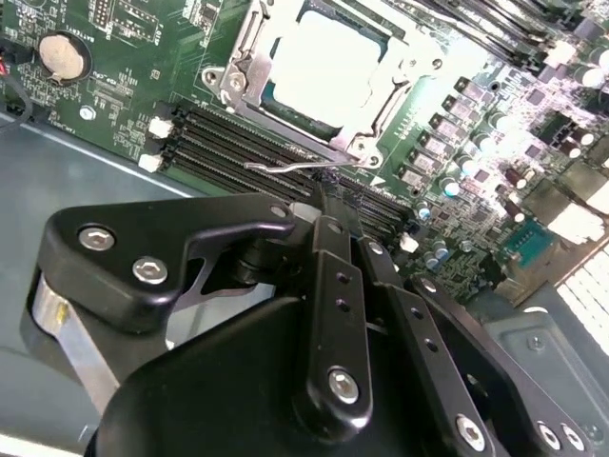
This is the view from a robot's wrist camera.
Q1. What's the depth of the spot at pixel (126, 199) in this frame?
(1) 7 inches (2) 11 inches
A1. (1)

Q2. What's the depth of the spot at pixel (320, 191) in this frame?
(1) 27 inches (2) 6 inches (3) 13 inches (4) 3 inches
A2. (2)

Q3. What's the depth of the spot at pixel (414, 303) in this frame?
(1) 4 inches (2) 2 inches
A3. (1)

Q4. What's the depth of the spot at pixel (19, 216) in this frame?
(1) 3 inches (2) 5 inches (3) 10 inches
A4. (3)

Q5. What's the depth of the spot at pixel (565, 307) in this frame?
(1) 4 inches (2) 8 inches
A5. (2)

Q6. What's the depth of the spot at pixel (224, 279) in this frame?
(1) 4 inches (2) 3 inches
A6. (1)

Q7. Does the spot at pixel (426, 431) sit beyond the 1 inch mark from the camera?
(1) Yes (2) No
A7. (1)

